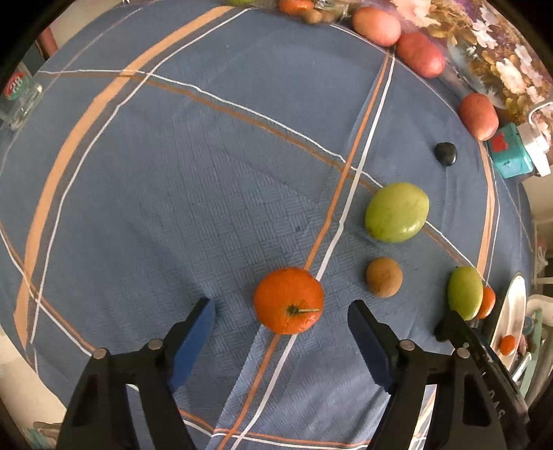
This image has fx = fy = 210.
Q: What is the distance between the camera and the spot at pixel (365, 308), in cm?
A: 9.8
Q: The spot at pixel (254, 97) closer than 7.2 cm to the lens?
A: Nope
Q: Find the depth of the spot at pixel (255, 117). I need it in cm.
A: 13.1
